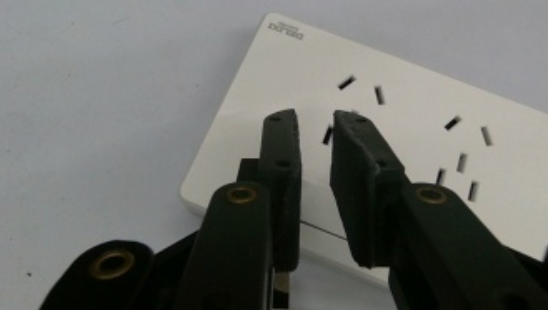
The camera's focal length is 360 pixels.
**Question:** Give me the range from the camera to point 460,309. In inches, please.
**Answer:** I'd estimate 2.0 inches.

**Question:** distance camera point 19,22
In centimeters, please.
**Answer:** It's roughly 17.1 centimeters from the lens.

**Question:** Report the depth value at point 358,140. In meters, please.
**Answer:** It's 0.085 meters away.

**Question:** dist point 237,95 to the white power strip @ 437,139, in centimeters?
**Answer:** They're about 7.7 centimeters apart.

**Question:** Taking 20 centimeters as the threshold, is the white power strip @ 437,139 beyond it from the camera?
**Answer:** No

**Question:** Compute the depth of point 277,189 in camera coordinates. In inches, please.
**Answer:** Roughly 3.1 inches from the viewpoint.

